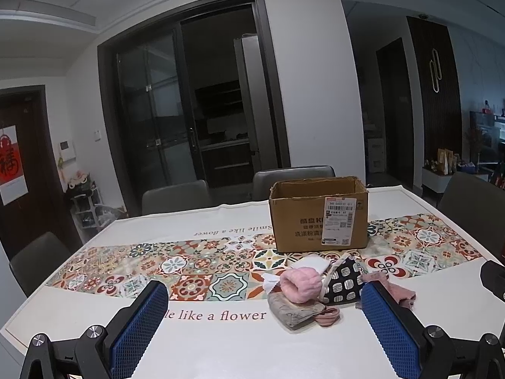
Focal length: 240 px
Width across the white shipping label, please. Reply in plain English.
The white shipping label: about 7.6 cm.

